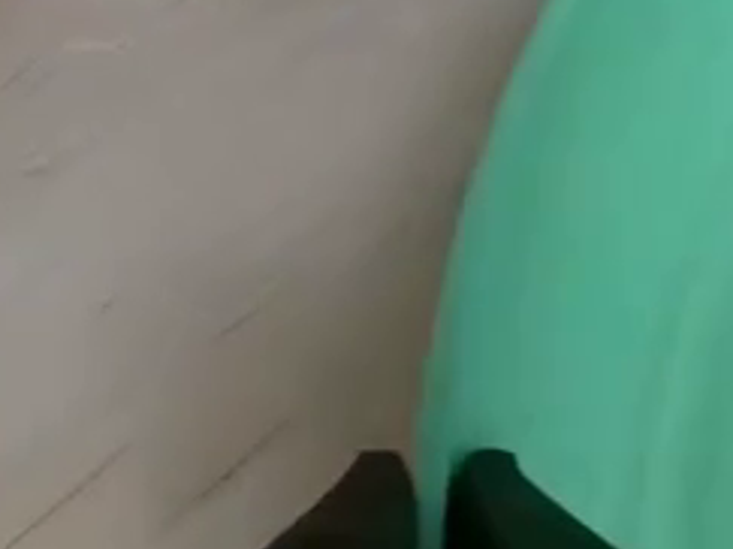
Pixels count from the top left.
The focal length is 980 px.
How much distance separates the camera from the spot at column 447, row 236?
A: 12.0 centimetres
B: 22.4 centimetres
A: 12.0 centimetres
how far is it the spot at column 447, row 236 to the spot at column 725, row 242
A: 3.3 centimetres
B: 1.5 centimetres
A: 3.3 centimetres
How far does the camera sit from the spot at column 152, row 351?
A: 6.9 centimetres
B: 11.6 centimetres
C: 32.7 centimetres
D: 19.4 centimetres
B: 11.6 centimetres
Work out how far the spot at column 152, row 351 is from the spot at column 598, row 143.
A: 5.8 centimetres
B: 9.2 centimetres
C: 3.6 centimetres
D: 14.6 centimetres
A: 5.8 centimetres
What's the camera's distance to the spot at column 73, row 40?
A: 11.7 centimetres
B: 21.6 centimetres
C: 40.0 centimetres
A: 11.7 centimetres
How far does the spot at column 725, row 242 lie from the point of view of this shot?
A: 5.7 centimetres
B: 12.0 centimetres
B: 12.0 centimetres
